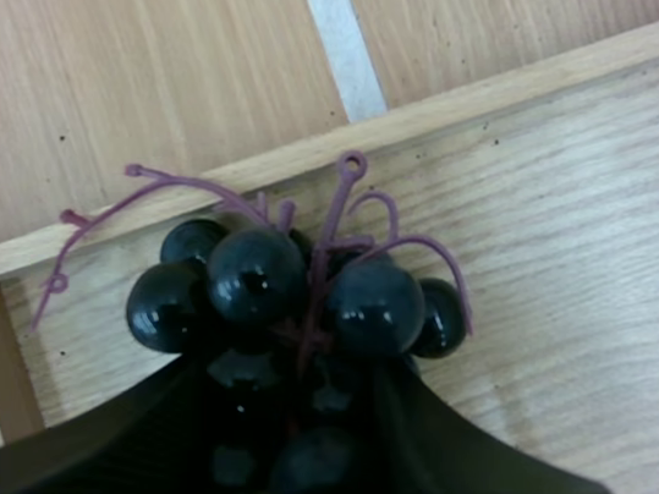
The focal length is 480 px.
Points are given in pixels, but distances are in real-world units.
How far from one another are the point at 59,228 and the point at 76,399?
0.055 metres

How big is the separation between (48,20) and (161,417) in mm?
135

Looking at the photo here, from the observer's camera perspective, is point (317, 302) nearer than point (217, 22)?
Yes

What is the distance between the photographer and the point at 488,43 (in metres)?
0.134

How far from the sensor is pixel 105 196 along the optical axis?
0.498ft

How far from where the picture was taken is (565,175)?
0.413 ft

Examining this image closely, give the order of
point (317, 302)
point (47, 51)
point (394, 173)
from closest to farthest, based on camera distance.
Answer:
1. point (317, 302)
2. point (394, 173)
3. point (47, 51)

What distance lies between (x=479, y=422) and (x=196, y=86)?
13.0 cm

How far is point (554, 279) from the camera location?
0.420 feet

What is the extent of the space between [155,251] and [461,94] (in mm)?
96

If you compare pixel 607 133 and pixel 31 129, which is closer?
pixel 607 133

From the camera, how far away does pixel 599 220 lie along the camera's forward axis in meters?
0.125

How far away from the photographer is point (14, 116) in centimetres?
15.4

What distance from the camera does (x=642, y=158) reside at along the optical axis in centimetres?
12.3

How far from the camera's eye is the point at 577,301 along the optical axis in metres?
0.128

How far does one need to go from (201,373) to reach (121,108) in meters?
0.093

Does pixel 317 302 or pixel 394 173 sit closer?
pixel 317 302

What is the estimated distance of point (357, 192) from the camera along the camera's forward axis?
0.436ft

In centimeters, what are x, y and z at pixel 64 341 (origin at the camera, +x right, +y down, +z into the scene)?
(-8.0, 2.9, 14.7)

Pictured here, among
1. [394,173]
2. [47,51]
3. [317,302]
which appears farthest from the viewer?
[47,51]

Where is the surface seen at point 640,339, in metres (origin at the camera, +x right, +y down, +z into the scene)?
(0.085, 0.025, 0.126)

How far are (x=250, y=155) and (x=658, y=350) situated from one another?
0.423 ft

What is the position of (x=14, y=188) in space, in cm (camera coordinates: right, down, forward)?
(-10.2, -1.9, 15.6)
